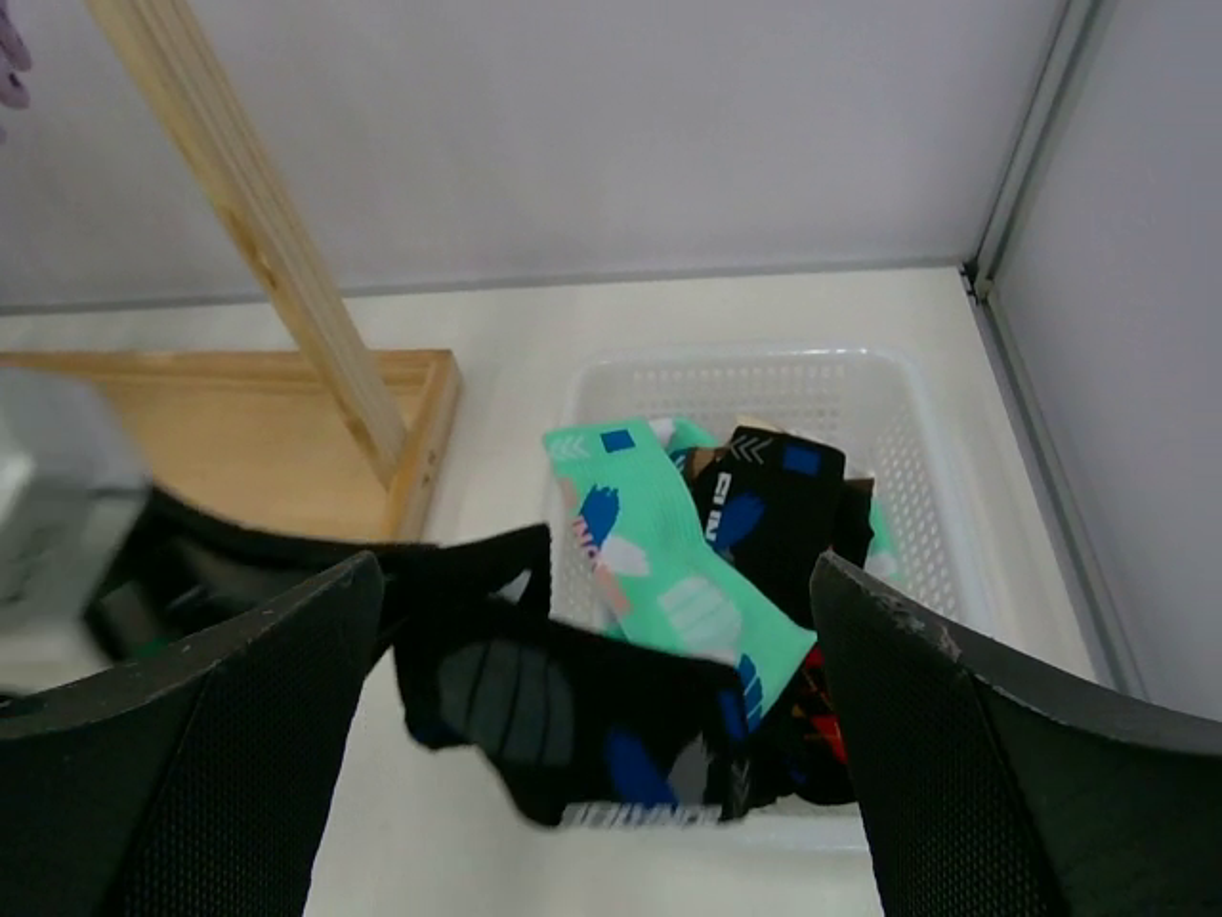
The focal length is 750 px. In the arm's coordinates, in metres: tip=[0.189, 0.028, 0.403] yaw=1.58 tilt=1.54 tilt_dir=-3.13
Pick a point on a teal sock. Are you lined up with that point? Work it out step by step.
Teal sock: pixel (676, 597)
Where the gripper would land, going straight down: (671, 892)
Error right in the picture ≈ 0.015 m
Error up in the picture ≈ 0.151 m
Picture right, in the arm's axes = (cos(yaw), sin(yaw)) = (cos(1.58), sin(1.58)) = (-0.009, 1.000)
Picture up, in the arm's axes = (-sin(yaw), cos(yaw)) = (-1.000, -0.009)
Move = error right · picture right + error up · picture up = 0.015 · (-0.009, 1.000) + 0.151 · (-1.000, -0.009) = (-0.151, 0.014) m
Goal = tip + move = (0.189, 0.028) + (-0.151, 0.014) = (0.038, 0.042) m
Length of the move = √((-0.151)² + 0.014²) = 0.152 m
Lined up (within 0.02 m)? 0.152 ≥ 0.02, so no
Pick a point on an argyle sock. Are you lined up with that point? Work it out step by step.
Argyle sock: pixel (600, 730)
Where the gripper would land, going straight down: (671, 892)
Error right in the picture ≈ -0.020 m
Error up in the picture ≈ 0.029 m
Picture right, in the arm's axes = (cos(yaw), sin(yaw)) = (cos(1.58), sin(1.58)) = (-0.009, 1.000)
Picture up, in the arm's axes = (-sin(yaw), cos(yaw)) = (-1.000, -0.009)
Move = error right · picture right + error up · picture up = -0.020 · (-0.009, 1.000) + 0.029 · (-1.000, -0.009) = (-0.029, -0.020) m
Goal = tip + move = (0.189, 0.028) + (-0.029, -0.020) = (0.160, 0.008) m
Length of the move = √((-0.029)² + (-0.020)²) = 0.035 m
Lined up (within 0.02 m)? 0.035 ≥ 0.02, so no
